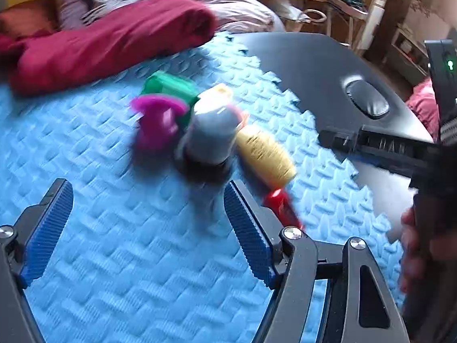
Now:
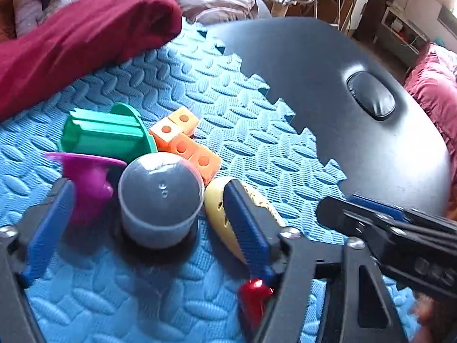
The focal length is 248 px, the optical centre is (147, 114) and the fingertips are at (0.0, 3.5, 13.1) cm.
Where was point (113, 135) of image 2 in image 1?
[180, 92]
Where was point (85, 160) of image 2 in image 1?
[164, 104]
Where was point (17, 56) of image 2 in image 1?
[91, 39]
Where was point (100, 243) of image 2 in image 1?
[166, 165]
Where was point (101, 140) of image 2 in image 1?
[173, 93]
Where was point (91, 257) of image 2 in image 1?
[159, 175]
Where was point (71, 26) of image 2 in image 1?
[136, 22]
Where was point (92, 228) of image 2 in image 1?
[159, 155]
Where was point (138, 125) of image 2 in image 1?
[194, 88]
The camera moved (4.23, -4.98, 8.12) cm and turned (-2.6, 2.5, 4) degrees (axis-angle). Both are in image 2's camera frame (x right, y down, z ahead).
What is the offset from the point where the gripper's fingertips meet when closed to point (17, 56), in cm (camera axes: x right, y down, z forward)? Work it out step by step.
Match in image 1: (91, 39)
Lens distortion: too large to triangulate
Depth ~ 23.5 cm
Right of the camera ~ -14.0 cm
Down from the camera ~ -6.3 cm
Offset = (right, down, depth) - fingertips = (-14.0, -6.3, 23.5) - (0.0, 3.5, 13.1) = (-14.0, -9.8, 10.4) cm
Between the fingers? no
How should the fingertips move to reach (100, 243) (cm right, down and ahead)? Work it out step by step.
Match in image 1: (166, 165)
Lens distortion: too large to triangulate
Depth ~ 15.1 cm
Right of the camera ~ -3.2 cm
Down from the camera ~ 8.8 cm
Offset = (right, down, depth) - fingertips = (-3.2, 8.8, 15.1) - (0.0, 3.5, 13.1) = (-3.2, 5.3, 2.0) cm
Between the fingers? no
